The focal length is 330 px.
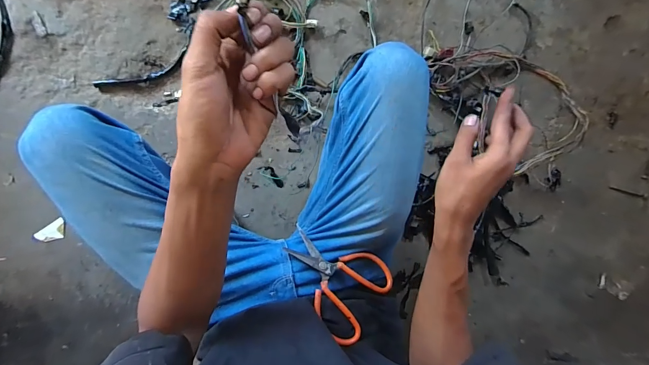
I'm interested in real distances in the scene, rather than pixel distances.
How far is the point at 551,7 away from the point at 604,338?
2.866ft

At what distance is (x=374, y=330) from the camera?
51.2cm

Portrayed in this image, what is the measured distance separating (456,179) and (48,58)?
88.3cm

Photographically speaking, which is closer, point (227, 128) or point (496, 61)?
point (227, 128)

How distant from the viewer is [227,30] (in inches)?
9.72

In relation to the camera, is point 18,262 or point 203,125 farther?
point 18,262

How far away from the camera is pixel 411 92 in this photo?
435mm

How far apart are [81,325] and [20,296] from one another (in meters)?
0.164

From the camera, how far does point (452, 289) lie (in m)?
0.407

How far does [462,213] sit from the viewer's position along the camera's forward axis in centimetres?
37.8

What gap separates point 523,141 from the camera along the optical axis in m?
0.382

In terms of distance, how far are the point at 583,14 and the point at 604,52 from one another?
11.4 centimetres

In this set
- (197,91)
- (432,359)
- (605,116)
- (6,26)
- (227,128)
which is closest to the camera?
(197,91)

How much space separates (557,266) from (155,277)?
37.70 inches

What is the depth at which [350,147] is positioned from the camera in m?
0.481

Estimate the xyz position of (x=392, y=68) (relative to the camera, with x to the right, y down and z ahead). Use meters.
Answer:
(0.091, -0.152, 0.429)

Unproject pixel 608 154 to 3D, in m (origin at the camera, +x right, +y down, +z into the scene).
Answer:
(0.750, -0.074, 0.863)

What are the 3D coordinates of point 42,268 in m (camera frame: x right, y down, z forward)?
(-0.665, 0.202, 0.767)

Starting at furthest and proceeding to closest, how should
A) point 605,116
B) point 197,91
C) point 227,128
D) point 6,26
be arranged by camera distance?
point 605,116 > point 6,26 > point 227,128 > point 197,91

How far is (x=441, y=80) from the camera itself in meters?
0.797

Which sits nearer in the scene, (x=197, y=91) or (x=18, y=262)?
(x=197, y=91)

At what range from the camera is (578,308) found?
0.889 m

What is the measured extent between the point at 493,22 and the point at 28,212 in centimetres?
118.1
